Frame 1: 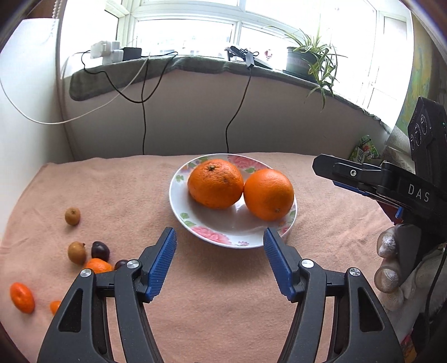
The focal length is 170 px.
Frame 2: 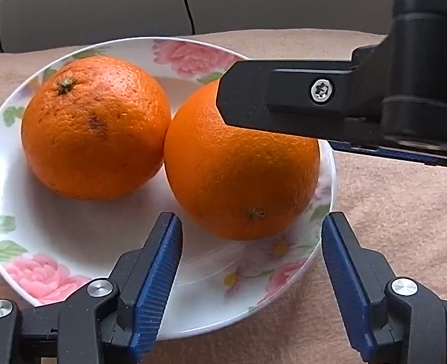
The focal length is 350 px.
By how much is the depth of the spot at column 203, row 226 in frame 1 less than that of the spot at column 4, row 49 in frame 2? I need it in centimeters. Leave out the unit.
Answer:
15.2
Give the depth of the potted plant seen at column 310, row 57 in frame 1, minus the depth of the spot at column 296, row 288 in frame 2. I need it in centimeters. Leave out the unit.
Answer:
20.6
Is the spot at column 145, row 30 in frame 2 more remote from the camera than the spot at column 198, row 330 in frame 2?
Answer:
Yes
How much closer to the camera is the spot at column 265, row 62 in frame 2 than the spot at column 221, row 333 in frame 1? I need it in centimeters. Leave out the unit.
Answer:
3.4
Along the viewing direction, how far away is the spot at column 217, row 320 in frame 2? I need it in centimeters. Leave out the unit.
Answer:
11.6
